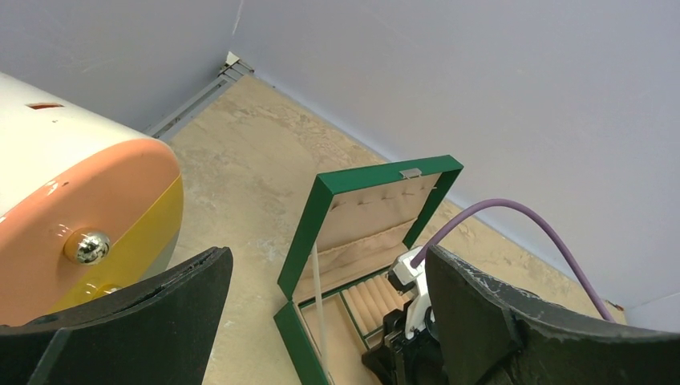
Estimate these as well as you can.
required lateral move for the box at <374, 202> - right
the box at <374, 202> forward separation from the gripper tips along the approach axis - 193 mm
